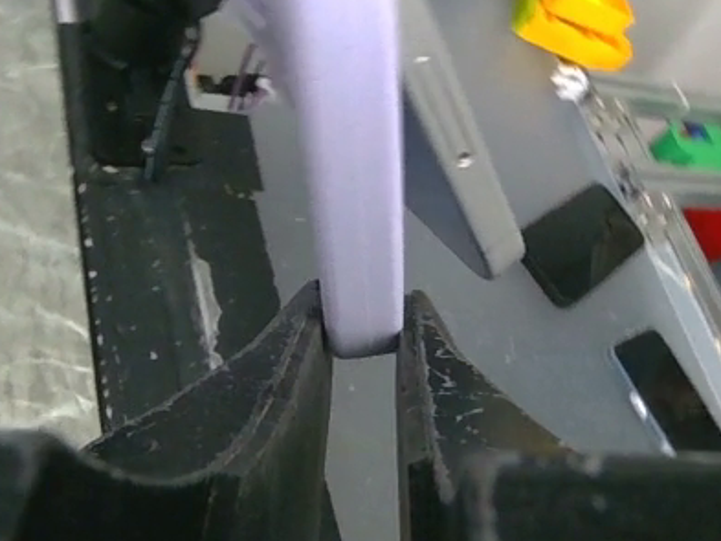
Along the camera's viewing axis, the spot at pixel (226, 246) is 51 centimeters out.
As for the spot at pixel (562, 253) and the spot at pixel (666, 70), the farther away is the spot at pixel (666, 70).
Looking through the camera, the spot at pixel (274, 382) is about 10 centimeters away.
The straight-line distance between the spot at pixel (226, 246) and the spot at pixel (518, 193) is 29 centimeters.
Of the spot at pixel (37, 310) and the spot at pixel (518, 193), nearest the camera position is the spot at pixel (37, 310).
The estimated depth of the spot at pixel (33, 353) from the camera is 43 centimeters.
